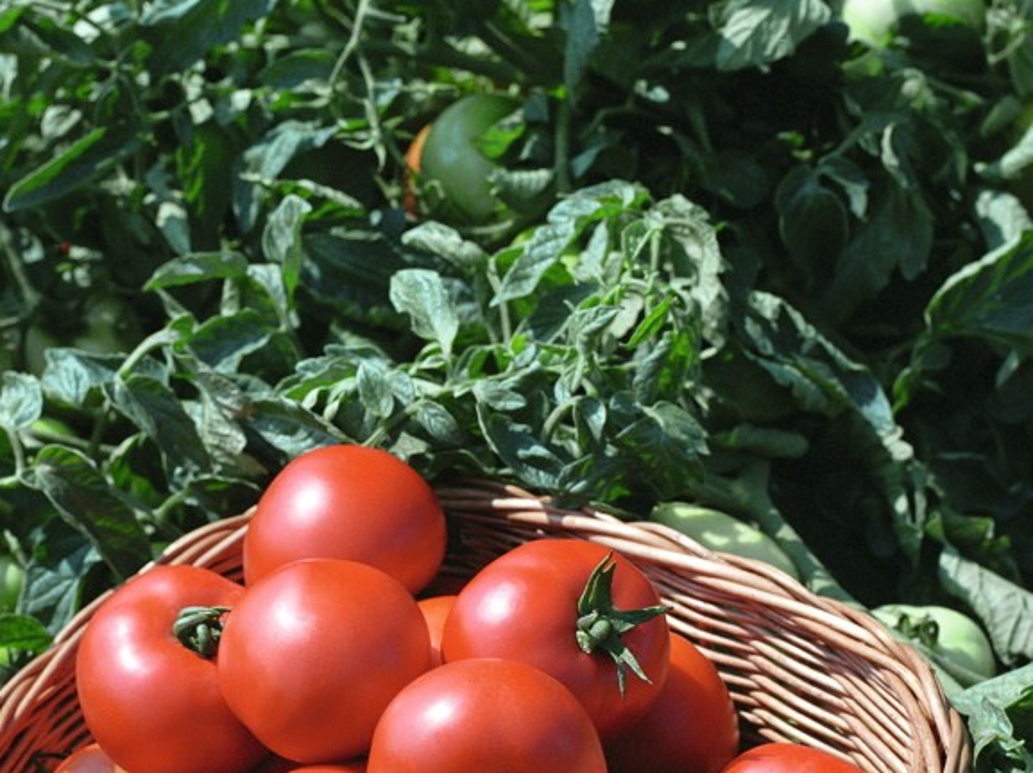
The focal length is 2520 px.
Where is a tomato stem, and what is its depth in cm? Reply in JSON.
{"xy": [609, 621], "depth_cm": 82.2}
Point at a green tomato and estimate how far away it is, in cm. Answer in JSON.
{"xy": [919, 9], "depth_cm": 109.7}
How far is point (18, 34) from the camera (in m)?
1.064
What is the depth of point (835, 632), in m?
0.870
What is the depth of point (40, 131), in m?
1.129
